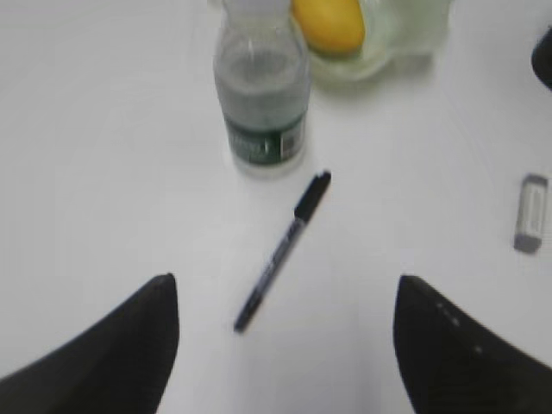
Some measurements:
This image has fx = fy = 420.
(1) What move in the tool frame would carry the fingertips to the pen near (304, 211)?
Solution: 1.7 cm to the right; 4.9 cm down; 18.6 cm forward
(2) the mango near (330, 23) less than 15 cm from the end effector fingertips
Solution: no
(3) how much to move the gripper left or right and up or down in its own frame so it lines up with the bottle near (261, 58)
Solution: 1.1 cm to the left; 6.1 cm up
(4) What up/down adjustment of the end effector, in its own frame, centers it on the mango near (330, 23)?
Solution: 7.9 cm up
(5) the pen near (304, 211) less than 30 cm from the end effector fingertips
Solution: yes
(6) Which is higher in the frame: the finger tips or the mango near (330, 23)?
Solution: the mango near (330, 23)
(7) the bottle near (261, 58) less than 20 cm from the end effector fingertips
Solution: yes
